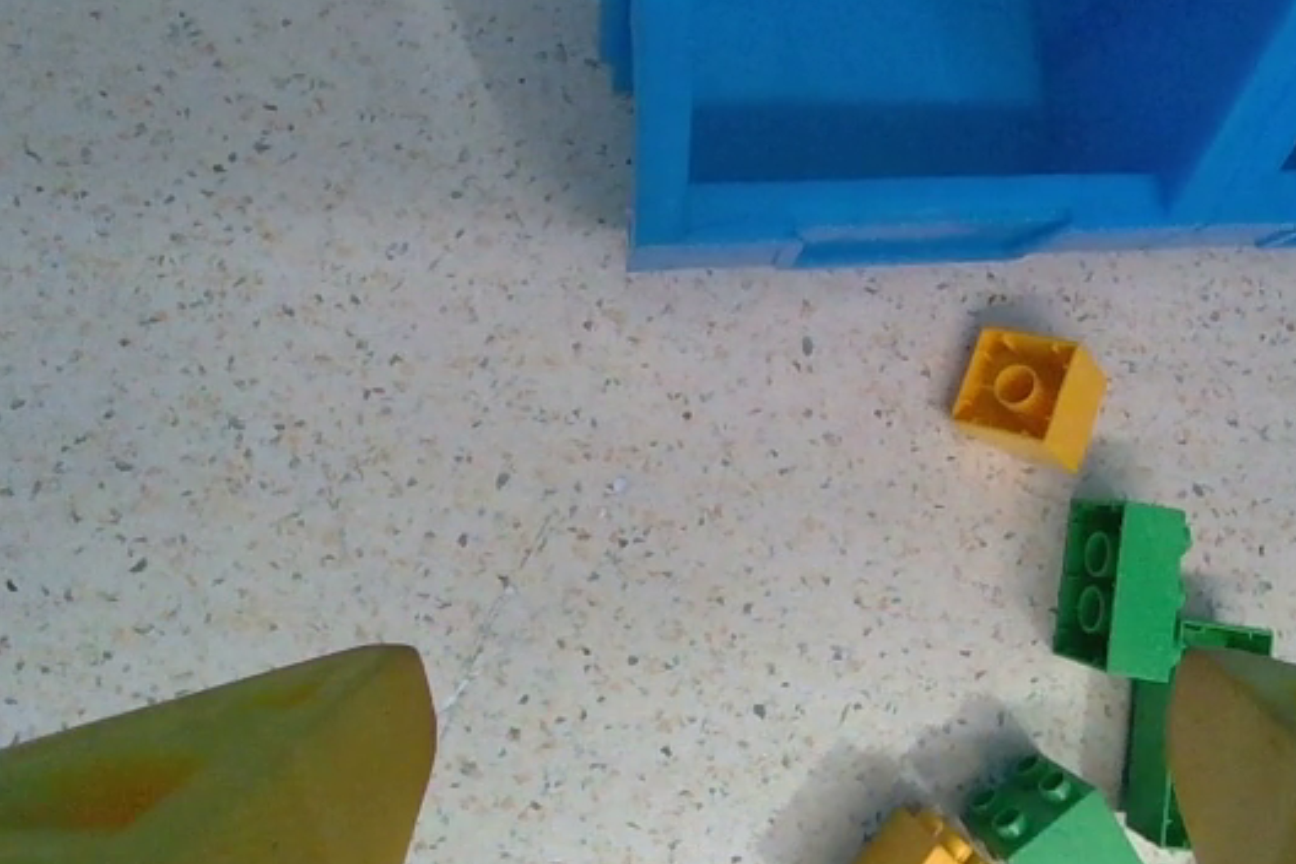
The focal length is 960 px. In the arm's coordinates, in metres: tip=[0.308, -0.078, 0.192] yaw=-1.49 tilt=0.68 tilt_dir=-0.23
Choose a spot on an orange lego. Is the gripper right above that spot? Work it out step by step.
Orange lego: pixel (1032, 393)
Spot straight below the gripper: (643, 575)
Gap right in the picture ~ 0.112 m
Gap up in the picture ~ 0.052 m
Picture right, in the arm's axes = (cos(yaw), sin(yaw)) = (cos(-1.49), sin(-1.49)) = (0.081, -0.997)
Picture up, in the arm's axes = (-sin(yaw), cos(yaw)) = (0.997, 0.081)
Move = gap right * picture right + gap up * picture up = 0.112 * (0.081, -0.997) + 0.052 * (0.997, 0.081) = (0.061, -0.107) m
New position = tip + move = (0.308, -0.078) + (0.061, -0.107) = (0.369, -0.185) m
Distance to move = sqrt(0.061**2 + (-0.107)**2) = 0.123 m
Lined up (within 0.02 m)? 0.123 >= 0.02, so no
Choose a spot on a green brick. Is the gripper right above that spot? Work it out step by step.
Green brick: pixel (1046, 823)
Spot straight below the gripper: (643, 575)
Gap right in the picture ~ 0.104 m
Gap up in the picture ~ -0.064 m
Picture right, in the arm's axes = (cos(yaw), sin(yaw)) = (cos(-1.49), sin(-1.49)) = (0.081, -0.997)
Picture up, in the arm's axes = (-sin(yaw), cos(yaw)) = (0.997, 0.081)
Move = gap right * picture right + gap up * picture up = 0.104 * (0.081, -0.997) + (-0.064) * (0.997, 0.081) = (-0.055, -0.109) m
New position = tip + move = (0.308, -0.078) + (-0.055, -0.109) = (0.253, -0.187) m
Distance to move = sqrt((-0.055)**2 + (-0.109)**2) = 0.122 m
Lined up (within 0.02 m)? 0.122 >= 0.02, so no
